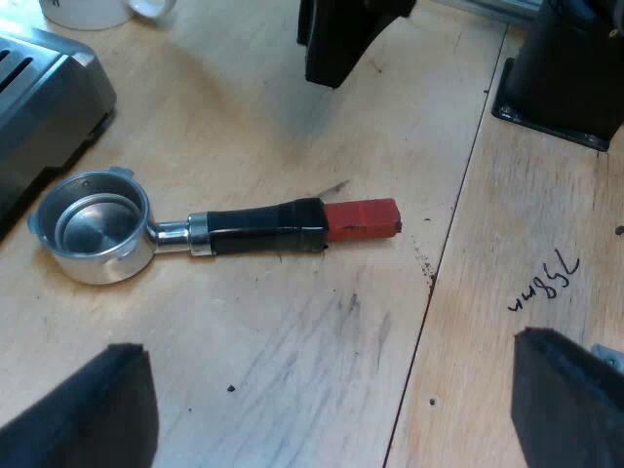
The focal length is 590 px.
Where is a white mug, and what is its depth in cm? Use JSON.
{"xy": [94, 17], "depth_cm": 46.8}
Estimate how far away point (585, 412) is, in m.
0.092
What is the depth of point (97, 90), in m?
0.387
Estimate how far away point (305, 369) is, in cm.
33.0
